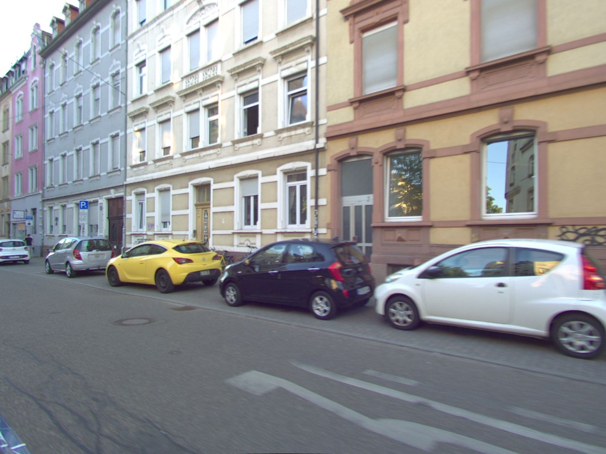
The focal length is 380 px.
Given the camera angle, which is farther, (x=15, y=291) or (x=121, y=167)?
(x=121, y=167)

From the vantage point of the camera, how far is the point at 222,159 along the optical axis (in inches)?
611

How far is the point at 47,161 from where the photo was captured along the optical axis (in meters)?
28.8

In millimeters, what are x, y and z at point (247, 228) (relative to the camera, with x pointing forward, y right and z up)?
(14969, -2237, -58)

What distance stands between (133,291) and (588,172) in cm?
1177

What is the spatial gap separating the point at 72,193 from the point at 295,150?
19.8 metres

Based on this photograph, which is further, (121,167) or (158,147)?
(121,167)

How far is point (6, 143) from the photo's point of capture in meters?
36.3

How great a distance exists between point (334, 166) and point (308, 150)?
1.21 meters

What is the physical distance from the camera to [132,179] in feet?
66.3

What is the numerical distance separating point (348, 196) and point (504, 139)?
4.50m

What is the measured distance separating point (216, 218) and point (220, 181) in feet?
5.09

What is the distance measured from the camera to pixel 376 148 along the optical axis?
1124 cm

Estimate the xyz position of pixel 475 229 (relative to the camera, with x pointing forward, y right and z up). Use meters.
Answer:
(9.51, 4.25, -0.06)

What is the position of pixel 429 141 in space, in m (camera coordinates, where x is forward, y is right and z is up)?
(10.32, 3.39, 2.24)

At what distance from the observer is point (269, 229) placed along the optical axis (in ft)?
45.4

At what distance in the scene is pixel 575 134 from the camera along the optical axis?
329 inches

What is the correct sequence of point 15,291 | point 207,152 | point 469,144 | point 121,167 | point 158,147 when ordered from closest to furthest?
point 469,144, point 15,291, point 207,152, point 158,147, point 121,167

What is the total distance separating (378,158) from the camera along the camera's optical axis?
1119 cm

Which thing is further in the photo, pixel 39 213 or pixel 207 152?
pixel 39 213

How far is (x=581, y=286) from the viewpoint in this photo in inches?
191

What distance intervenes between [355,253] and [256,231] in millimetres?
6892

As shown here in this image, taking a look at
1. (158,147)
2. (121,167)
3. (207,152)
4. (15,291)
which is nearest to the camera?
(15,291)
